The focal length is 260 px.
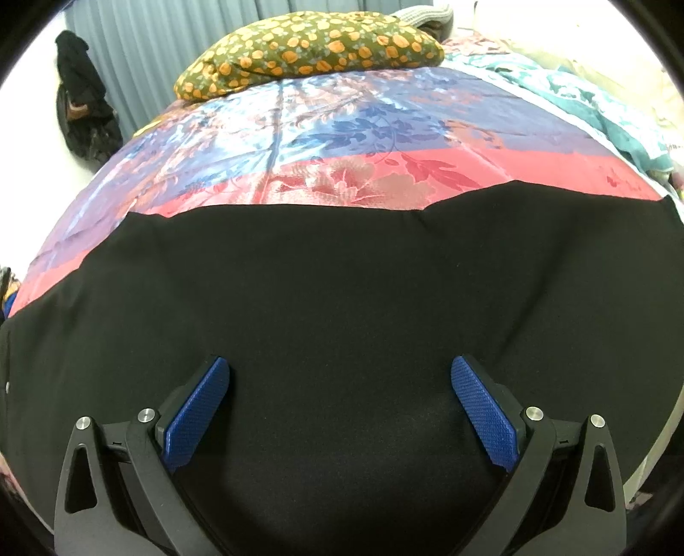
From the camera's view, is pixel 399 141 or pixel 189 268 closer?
pixel 189 268

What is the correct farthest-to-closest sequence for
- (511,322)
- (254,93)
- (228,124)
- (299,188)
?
1. (254,93)
2. (228,124)
3. (299,188)
4. (511,322)

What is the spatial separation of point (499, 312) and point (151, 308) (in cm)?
17.4

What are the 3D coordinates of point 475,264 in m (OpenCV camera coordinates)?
(0.066, -0.009, 0.115)

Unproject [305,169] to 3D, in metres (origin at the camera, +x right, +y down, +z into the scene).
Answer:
(-0.029, -0.101, 0.219)

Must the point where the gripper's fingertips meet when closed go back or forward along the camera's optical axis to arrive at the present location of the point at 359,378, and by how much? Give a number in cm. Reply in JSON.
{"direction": "back", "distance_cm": 3.7}

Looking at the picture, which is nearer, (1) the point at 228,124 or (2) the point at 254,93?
(1) the point at 228,124

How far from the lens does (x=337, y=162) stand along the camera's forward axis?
0.726ft

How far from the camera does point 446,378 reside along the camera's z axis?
93 mm

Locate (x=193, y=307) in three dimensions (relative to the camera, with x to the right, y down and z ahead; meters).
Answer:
(-0.070, 0.012, 0.114)

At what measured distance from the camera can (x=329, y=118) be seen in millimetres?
318

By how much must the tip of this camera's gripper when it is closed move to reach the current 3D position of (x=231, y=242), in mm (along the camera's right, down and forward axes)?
(-57, -57, 2)

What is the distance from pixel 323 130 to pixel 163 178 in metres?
0.223

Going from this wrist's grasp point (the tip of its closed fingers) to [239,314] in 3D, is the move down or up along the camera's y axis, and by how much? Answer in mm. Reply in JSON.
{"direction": "up", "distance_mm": 21}

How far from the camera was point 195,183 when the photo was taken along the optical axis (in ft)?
0.801

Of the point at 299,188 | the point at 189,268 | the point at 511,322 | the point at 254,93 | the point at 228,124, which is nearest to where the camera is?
the point at 511,322

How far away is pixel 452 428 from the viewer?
0.080m

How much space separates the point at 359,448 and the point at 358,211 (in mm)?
113

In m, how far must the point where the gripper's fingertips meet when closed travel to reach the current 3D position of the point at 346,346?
0.032

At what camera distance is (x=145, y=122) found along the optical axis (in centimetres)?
158.0

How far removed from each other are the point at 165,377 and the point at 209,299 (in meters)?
0.044

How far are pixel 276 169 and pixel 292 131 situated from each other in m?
0.113

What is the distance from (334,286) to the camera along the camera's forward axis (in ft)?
0.371

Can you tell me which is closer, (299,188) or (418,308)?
(418,308)

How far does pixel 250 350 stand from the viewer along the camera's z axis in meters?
0.102

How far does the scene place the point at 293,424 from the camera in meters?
0.085

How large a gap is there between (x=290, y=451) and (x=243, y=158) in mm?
286
